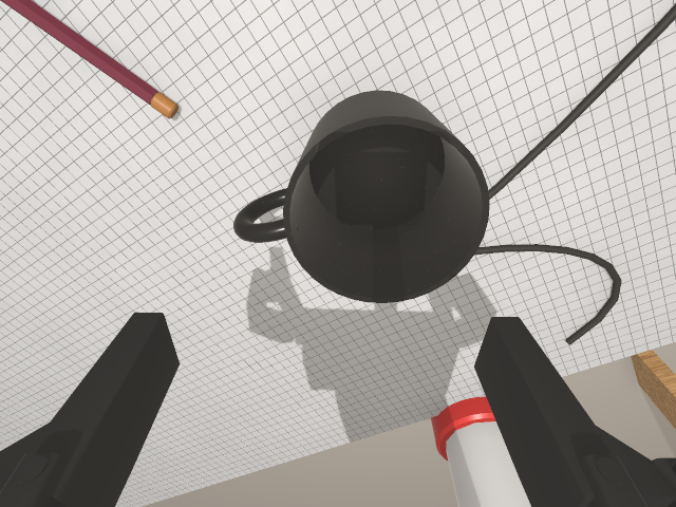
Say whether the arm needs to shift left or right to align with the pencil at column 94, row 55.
Left
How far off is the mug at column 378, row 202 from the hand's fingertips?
~144 mm
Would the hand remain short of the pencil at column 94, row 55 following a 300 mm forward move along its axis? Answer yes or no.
No
